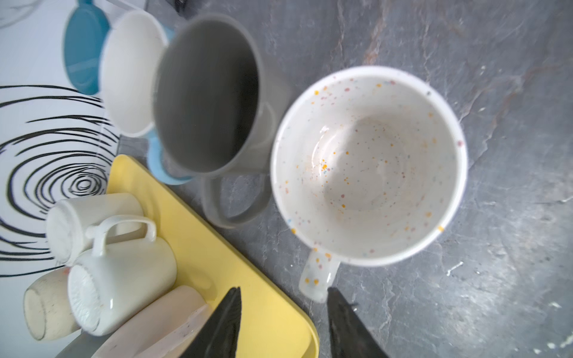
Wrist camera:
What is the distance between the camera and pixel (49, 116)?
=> about 29.0 cm
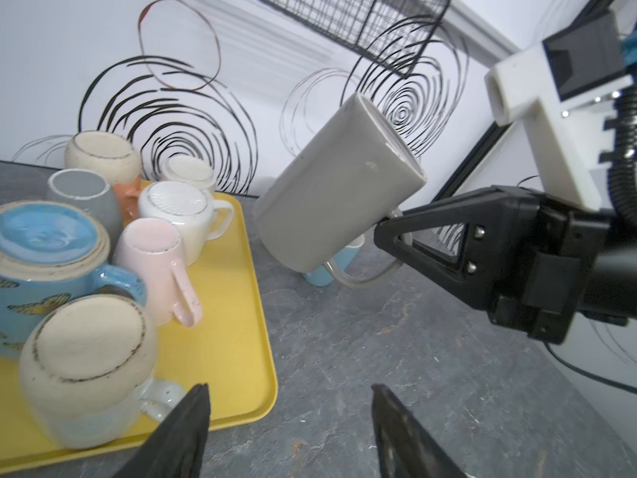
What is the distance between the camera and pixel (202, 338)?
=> about 30.9 cm
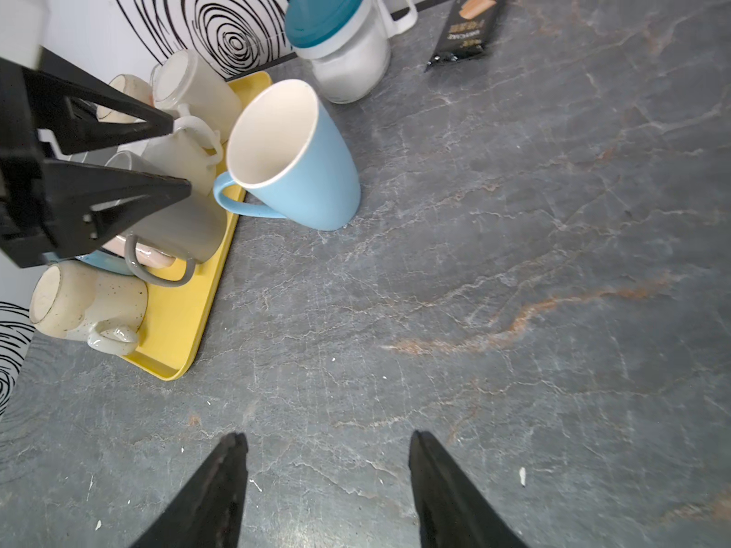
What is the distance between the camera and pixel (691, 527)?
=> about 17.0 cm
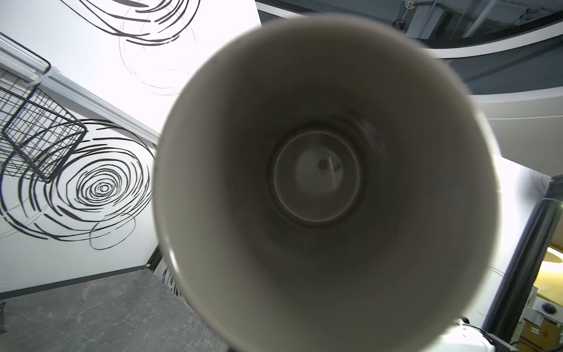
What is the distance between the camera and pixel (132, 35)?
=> about 41.7 cm
